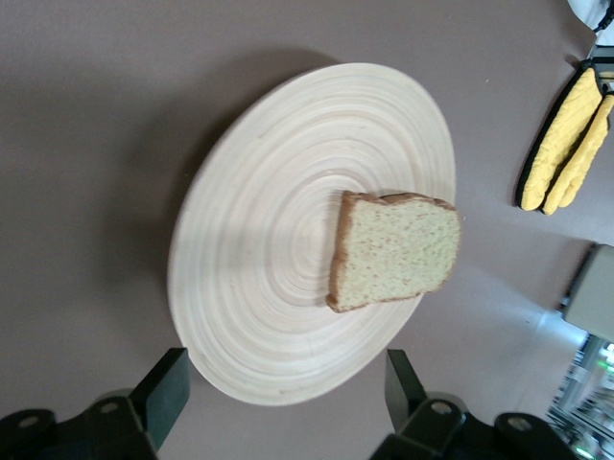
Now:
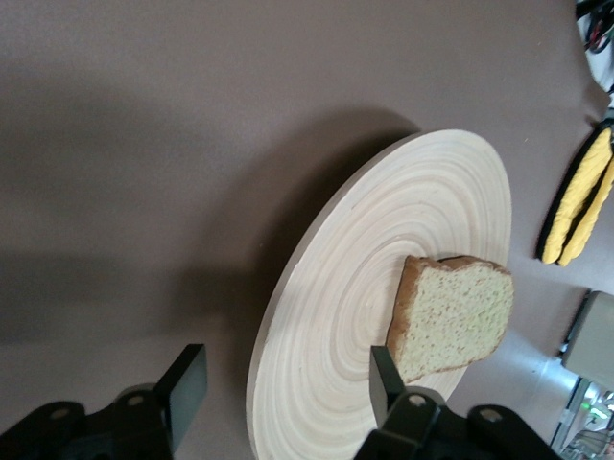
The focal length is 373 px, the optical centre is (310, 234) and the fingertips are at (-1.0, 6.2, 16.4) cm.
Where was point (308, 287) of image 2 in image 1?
[225, 210]
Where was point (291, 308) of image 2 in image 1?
[208, 228]
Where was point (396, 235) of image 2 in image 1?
[326, 169]
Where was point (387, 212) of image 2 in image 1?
[308, 145]
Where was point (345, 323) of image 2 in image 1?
[281, 250]
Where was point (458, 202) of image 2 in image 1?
[392, 139]
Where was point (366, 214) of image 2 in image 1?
[282, 145]
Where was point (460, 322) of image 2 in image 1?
[403, 255]
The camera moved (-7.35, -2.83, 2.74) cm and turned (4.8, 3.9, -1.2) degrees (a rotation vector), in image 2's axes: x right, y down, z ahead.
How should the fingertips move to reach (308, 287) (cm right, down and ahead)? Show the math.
Match in image 1: (225, 210)
Lens distortion: small
Without the rotation = (225, 210) rotated by (-4.8, -3.9, 1.2) degrees = (198, 239)
Shift in x = 198 − 308 = -110 px
Pixels from centre = 198 − 310 = -112 px
Depth = (focal length × move right − pixels from centre × move ahead) / shift = (373 × (-7.35) − (-112) × 2.74) / (-110) = (-2741.55 − (-306.88)) / (-110) = -2434.67 / (-110) = 22.1 cm
Right of the camera = (x − centre x) × depth / focal length = (308 − 310) × 22.1 / 373 = -0.1 cm
Down from the camera = (y − centre y) × depth / focal length = (287 − 234) × 22.1 / 373 = 3.1 cm
Offset = (right, down, depth) − fingertips = (-0.1, 3.1, 22.1) − (-1.0, 6.2, 16.4) = (0.9, -3.1, 5.7) cm
Between the fingers? no
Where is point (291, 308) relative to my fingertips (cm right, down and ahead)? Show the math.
Match in image 1: (208, 228)
Lens distortion: small
Without the rotation = (208, 228) rotated by (-4.8, -3.9, 1.2) degrees = (180, 257)
Shift in x = 180 − 291 = -111 px
Pixels from centre = 180 − 310 = -130 px
Depth = (focal length × move right − pixels from centre × move ahead) / shift = (373 × (-7.35) − (-130) × 2.74) / (-111) = (-2741.55 − (-356.2)) / (-111) = -2385.35 / (-111) = 21.5 cm
Right of the camera = (x − centre x) × depth / focal length = (291 − 310) × 21.5 / 373 = -1.1 cm
Down from the camera = (y − centre y) × depth / focal length = (308 − 234) × 21.5 / 373 = 4.3 cm
Offset = (right, down, depth) − fingertips = (-1.1, 4.3, 21.5) − (-1.0, 6.2, 16.4) = (-0.1, -1.9, 5.1) cm
Between the fingers? no
